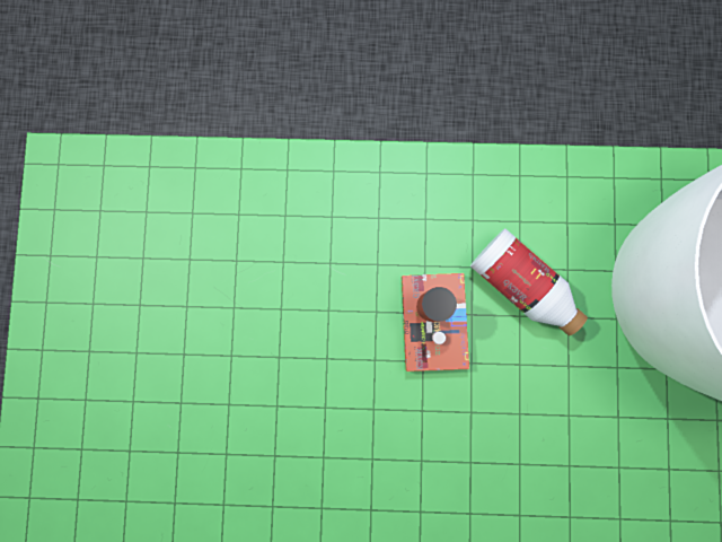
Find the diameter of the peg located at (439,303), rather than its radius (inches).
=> approx. 1.4 inches
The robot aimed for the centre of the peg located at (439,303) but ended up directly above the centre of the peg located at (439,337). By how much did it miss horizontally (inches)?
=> approx. 1.4 inches
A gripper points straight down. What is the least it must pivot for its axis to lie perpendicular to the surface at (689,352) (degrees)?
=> approx. 88°
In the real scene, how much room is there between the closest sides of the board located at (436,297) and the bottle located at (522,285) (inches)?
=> approx. 0.4 inches
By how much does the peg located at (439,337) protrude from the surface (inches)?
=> approx. 0.5 inches
